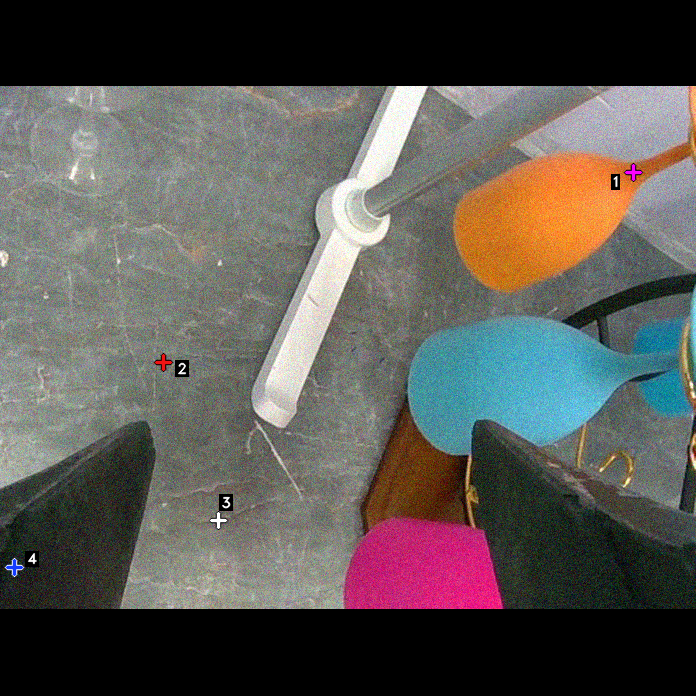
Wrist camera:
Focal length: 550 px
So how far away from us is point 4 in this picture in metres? about 0.078 m
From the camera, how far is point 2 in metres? about 0.379 m
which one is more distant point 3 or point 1 point 3
